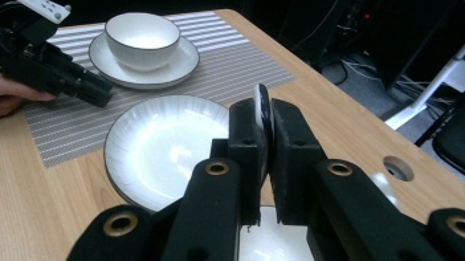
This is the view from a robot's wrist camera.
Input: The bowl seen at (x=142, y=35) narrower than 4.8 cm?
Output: nope
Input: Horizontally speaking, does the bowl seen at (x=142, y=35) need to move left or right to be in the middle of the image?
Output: right
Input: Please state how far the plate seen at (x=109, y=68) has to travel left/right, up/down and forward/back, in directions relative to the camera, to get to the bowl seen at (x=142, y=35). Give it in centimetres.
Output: 4.3 cm right / 6.2 cm up / 3.3 cm forward
